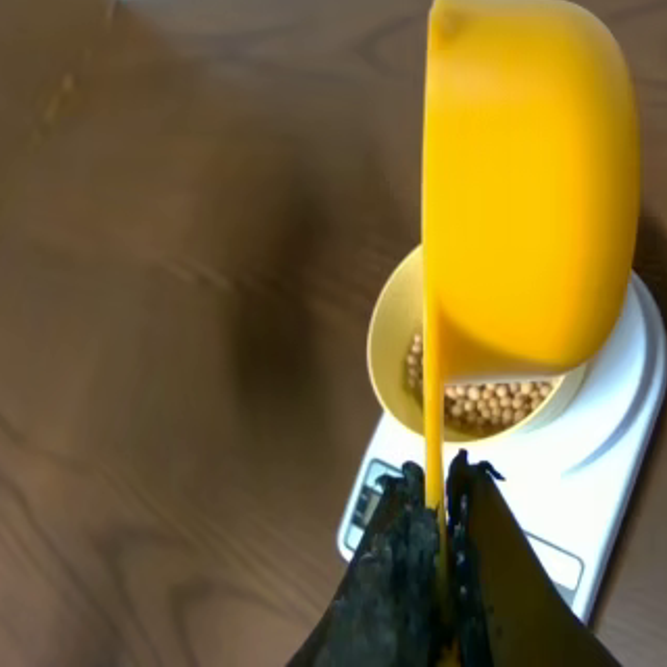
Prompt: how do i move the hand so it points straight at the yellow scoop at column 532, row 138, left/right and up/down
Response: Just 15 millimeters to the right and 51 millimeters up.

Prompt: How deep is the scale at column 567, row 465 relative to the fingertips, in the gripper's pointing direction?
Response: 198 millimeters from the fingertips.

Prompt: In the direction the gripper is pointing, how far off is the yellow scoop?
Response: About 22 millimeters.

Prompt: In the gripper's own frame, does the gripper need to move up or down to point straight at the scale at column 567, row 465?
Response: To aim directly at the scale at column 567, row 465, the end effector must shift, in its own frame, down.

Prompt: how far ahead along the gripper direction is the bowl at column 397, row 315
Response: It's 263 millimeters.

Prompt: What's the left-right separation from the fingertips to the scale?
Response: Roughly 72 millimeters to the right for the scale.

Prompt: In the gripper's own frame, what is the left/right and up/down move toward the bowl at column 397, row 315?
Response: To line the gripper up with the bowl at column 397, row 315 in its own frame, it should move 15 millimeters to the left and 98 millimeters down.

